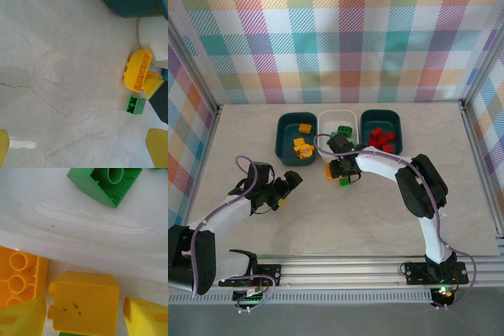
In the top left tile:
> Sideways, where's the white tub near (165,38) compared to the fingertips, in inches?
right by 4.8 inches
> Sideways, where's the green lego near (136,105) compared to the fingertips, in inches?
right by 4.1 inches
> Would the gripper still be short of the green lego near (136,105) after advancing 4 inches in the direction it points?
yes
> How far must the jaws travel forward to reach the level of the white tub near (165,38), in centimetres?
12.4 centimetres
